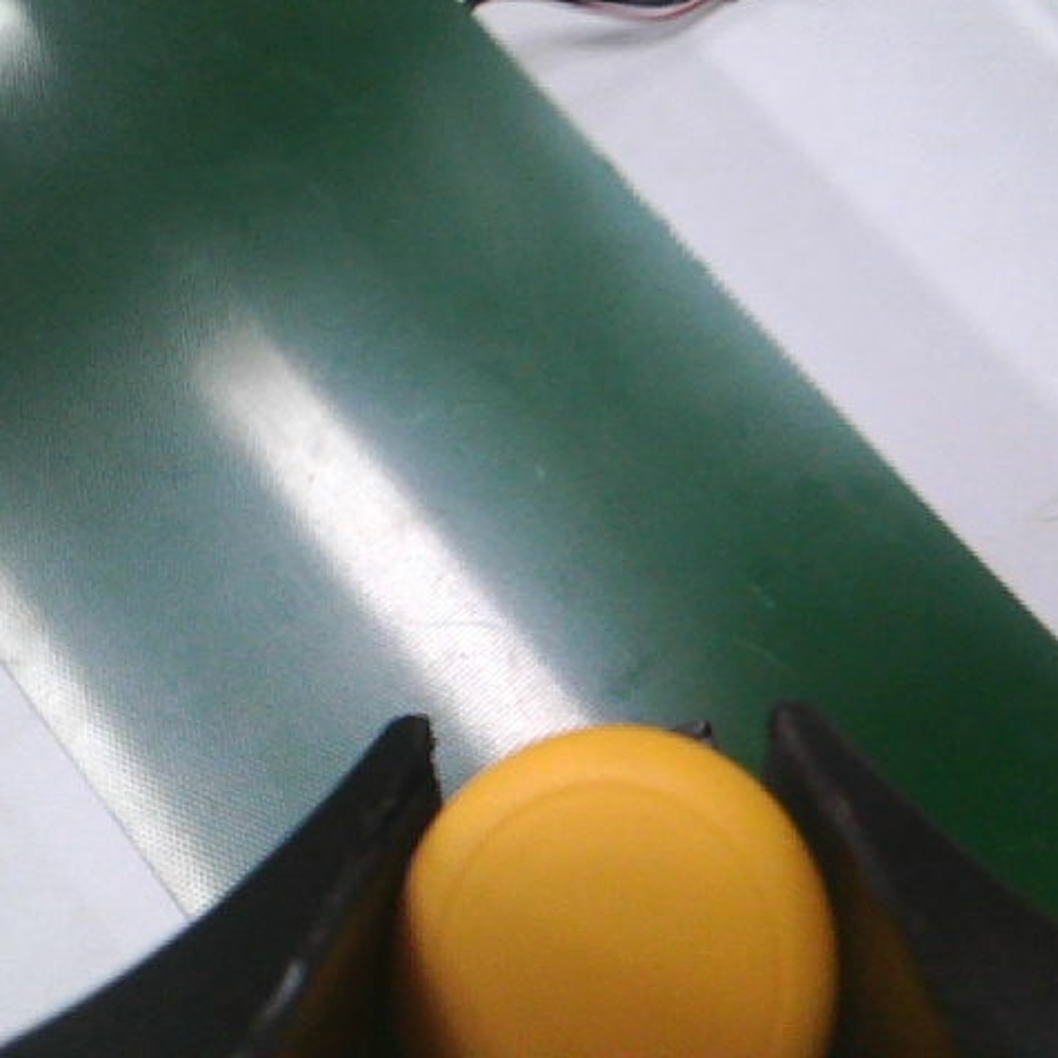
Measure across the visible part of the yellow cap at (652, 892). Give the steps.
Actual span ≈ 3.4 cm
Opposite edges: (405, 892), (823, 892)
Span in pixels = 823 - 405 = 418 px
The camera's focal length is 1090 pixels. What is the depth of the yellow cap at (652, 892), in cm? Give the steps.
Distance = focal length · actual span / span in pixels = 1090 · 3.4 / 418 = 8.9 cm
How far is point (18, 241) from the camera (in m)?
0.218
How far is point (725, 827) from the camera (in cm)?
8.9
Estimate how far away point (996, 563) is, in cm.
27.5
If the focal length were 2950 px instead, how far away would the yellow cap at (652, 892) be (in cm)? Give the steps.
Distance = focal length · actual span / span in pixels = 2950 · 3.4 / 418 = 24.0 cm
